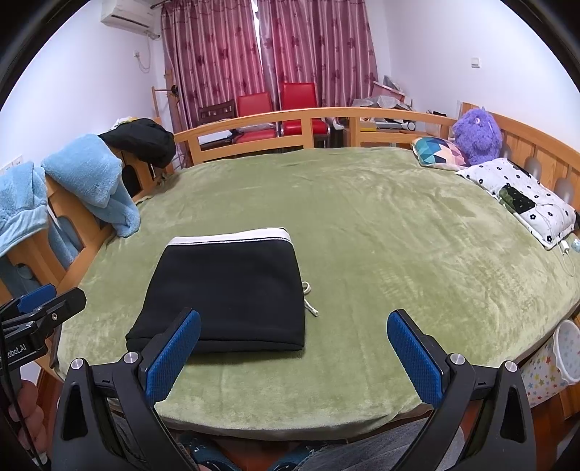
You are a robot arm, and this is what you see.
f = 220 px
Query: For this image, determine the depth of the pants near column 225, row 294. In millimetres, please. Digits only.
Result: 377
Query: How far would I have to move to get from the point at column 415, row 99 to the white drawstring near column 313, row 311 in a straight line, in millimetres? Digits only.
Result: 2363
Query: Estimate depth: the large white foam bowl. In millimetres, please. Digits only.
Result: No large white foam bowl in this image.
